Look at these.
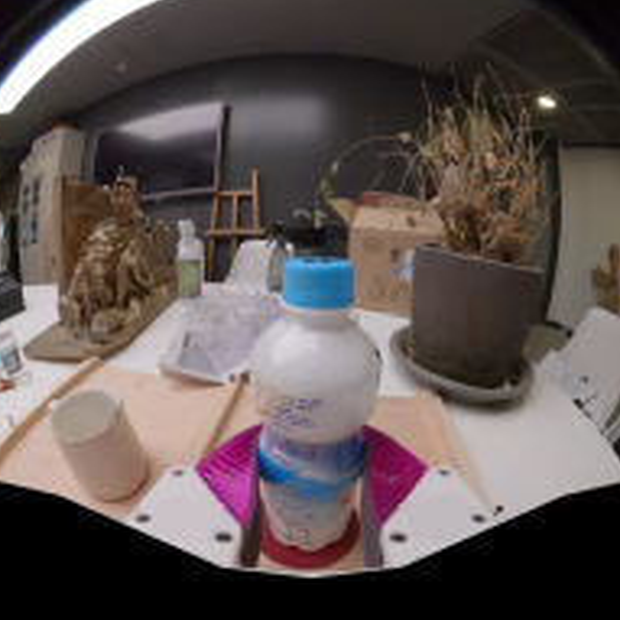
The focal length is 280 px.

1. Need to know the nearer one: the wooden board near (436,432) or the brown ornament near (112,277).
That's the wooden board.
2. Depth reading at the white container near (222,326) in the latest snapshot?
Roughly 571mm from the viewpoint.
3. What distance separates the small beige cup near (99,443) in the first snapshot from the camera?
I'd estimate 157mm.
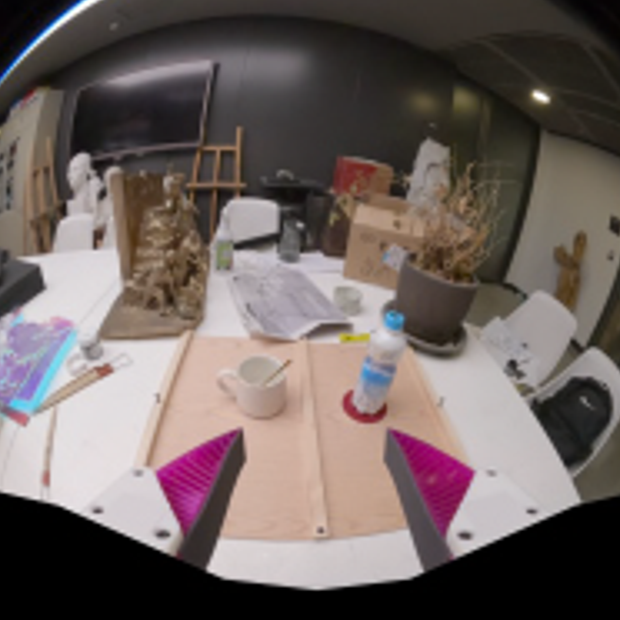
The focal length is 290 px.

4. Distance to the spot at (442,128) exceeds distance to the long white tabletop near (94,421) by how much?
The spot at (442,128) sits 1846mm further back.
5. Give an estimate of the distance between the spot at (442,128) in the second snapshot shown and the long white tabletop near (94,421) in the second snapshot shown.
It comes to 3220mm.
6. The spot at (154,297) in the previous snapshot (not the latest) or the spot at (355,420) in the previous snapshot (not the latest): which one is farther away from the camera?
The spot at (154,297) in the previous snapshot (not the latest) is further away.
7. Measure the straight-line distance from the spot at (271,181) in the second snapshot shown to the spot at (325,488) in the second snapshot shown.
Roughly 2086mm.
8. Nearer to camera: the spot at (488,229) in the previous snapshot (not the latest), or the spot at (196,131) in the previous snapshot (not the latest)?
Going with the spot at (488,229) in the previous snapshot (not the latest).
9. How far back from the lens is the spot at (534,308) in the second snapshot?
Roughly 1235mm from the viewpoint.
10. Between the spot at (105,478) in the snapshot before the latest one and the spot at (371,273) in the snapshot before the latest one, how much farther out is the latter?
My estimate is 553mm.
